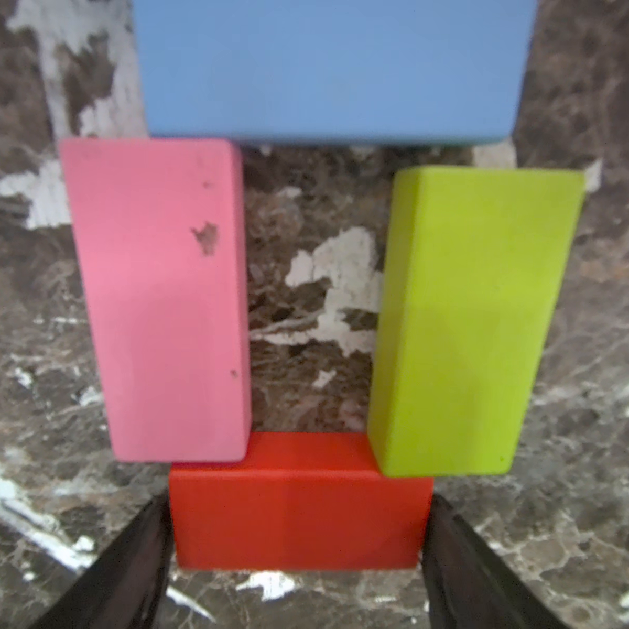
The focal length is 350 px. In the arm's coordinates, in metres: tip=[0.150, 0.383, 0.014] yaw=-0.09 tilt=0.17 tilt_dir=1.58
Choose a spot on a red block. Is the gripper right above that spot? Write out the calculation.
Red block: at (297, 490)
Where the gripper would land: (297, 517)
Error right in the image ≈ 0.001 m
Error up in the image ≈ 0.016 m
Image right, in the arm's axes = (cos(yaw), sin(yaw)) = (cos(-0.09), sin(-0.09)) = (0.996, -0.090)
Image up, in the arm's axes = (-sin(yaw), cos(yaw)) = (0.090, 0.996)
Move = error right × image right + error up × image up = 0.001 × (0.996, -0.090) + 0.016 × (0.090, 0.996) = (0.002, 0.016) m
Target = tip + move = (0.150, 0.383) + (0.002, 0.016) = (0.152, 0.399) m
Length of the move = √(0.002² + 0.016²) = 0.016 m
Lined up (within 0.02 m)? 0.016 < 0.02, so yes
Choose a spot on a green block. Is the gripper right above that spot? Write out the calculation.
Green block: at (470, 315)
Where the gripper would land: (297, 517)
Error right in the image ≈ 0.033 m
Error up in the image ≈ 0.057 m
Image right, in the arm's axes = (cos(yaw), sin(yaw)) = (cos(-0.09), sin(-0.09)) = (0.996, -0.090)
Image up, in the arm's axes = (-sin(yaw), cos(yaw)) = (0.090, 0.996)
Move = error right × image right + error up × image up = 0.033 × (0.996, -0.090) + 0.057 × (0.090, 0.996) = (0.038, 0.054) m
Target = tip + move = (0.150, 0.383) + (0.038, 0.054) = (0.188, 0.437) m
Length of the move = √(0.038² + 0.054²) = 0.066 m
Lined up (within 0.02 m)? 0.066 ≥ 0.02, so no
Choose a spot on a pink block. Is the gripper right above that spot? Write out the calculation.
Pink block: at (160, 299)
Where the gripper would land: (297, 517)
Error right in the image ≈ -0.025 m
Error up in the image ≈ 0.060 m
Image right, in the arm's axes = (cos(yaw), sin(yaw)) = (cos(-0.09), sin(-0.09)) = (0.996, -0.090)
Image up, in the arm's axes = (-sin(yaw), cos(yaw)) = (0.090, 0.996)
Move = error right × image right + error up × image up = -0.025 × (0.996, -0.090) + 0.060 × (0.090, 0.996) = (-0.020, 0.062) m
Target = tip + move = (0.150, 0.383) + (-0.020, 0.062) = (0.130, 0.445) m
Length of the move = √((-0.020)² + 0.062²) = 0.065 m
Lined up (within 0.02 m)? 0.065 ≥ 0.02, so no
